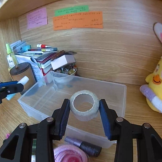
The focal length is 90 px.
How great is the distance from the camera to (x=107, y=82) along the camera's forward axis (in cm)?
25.6

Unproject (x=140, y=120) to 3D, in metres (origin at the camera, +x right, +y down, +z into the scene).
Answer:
(0.171, 0.115, 0.215)

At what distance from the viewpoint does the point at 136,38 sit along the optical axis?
252 mm

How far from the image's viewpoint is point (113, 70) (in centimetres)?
35.1

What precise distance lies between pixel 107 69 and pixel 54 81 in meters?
0.213

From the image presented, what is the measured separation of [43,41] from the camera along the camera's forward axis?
1.320 ft

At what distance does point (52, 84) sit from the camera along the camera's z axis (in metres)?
0.347

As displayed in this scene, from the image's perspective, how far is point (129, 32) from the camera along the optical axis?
25.1cm

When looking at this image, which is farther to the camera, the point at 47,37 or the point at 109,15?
the point at 47,37

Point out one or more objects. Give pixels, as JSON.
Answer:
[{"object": "bin", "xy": [122, 99]}, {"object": "white tape roll", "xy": [85, 105]}]

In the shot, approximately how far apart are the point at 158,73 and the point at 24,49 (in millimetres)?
586

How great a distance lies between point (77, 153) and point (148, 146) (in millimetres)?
150

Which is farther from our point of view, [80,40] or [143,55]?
[80,40]

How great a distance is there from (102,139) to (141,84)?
30.2cm

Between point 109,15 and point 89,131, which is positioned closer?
point 89,131

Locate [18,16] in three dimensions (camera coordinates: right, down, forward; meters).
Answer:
(-0.357, -0.357, 0.338)

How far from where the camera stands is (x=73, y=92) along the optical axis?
335 mm

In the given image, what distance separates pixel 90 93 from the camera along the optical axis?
126 mm
